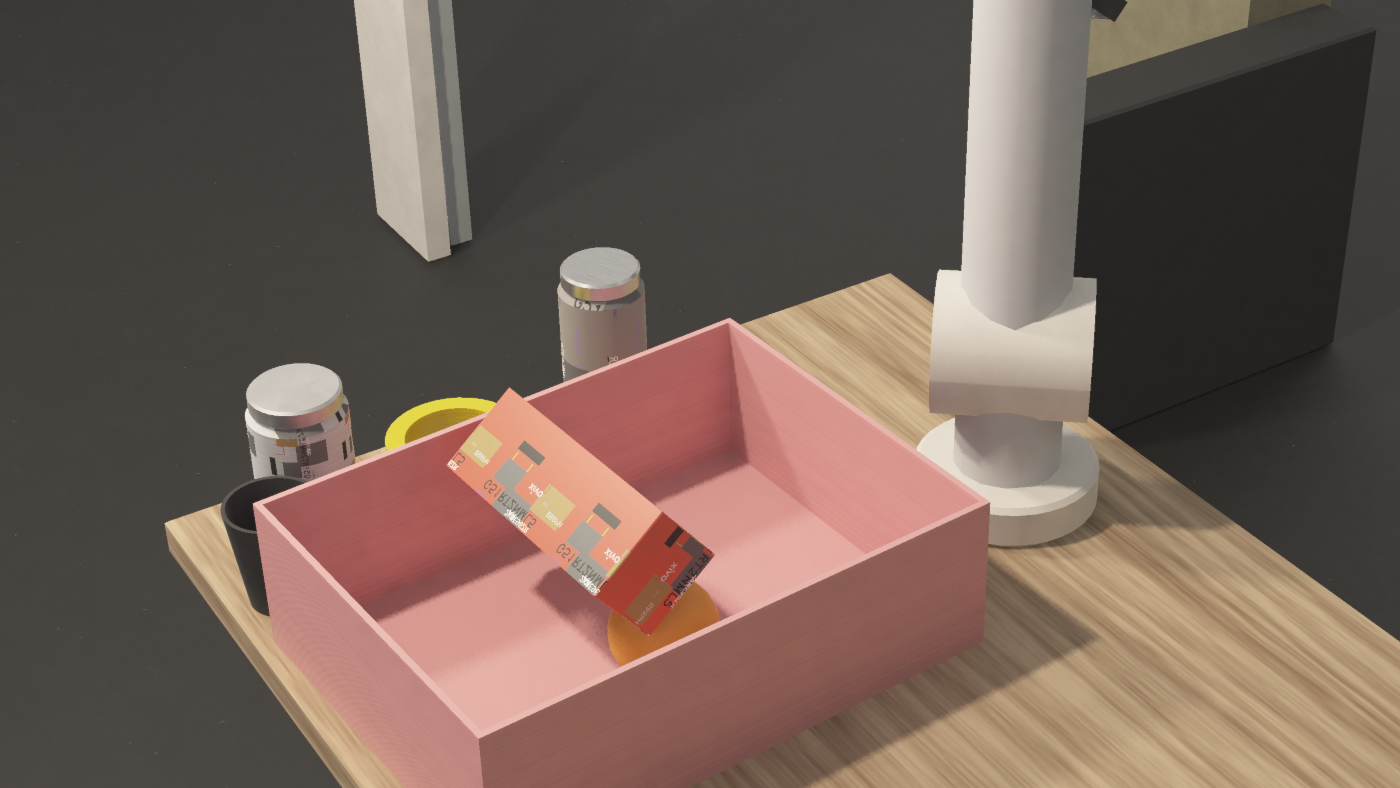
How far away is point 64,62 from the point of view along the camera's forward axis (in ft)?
13.32

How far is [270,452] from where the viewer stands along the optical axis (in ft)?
5.76

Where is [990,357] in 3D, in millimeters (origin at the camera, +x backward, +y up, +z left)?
(-1725, 26, -206)

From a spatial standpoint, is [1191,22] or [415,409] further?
[1191,22]

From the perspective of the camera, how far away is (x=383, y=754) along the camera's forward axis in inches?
63.12

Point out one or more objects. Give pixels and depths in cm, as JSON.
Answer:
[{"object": "box", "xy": [580, 512], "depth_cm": 160.1}]

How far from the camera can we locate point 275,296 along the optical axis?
133.89 inches

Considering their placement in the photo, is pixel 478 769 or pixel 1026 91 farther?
pixel 1026 91

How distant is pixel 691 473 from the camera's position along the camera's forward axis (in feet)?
6.16

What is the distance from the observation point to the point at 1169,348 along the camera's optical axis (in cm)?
305.2

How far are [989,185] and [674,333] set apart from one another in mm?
1627

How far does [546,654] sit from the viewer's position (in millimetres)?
1696

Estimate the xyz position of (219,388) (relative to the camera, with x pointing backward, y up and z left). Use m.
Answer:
(-3.205, 0.007, 0.633)

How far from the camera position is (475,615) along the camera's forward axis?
5.692ft

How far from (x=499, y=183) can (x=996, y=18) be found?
6.883ft

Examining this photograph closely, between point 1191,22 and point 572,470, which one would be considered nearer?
point 572,470

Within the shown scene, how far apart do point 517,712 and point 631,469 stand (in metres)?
0.27

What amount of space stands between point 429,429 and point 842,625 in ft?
1.41
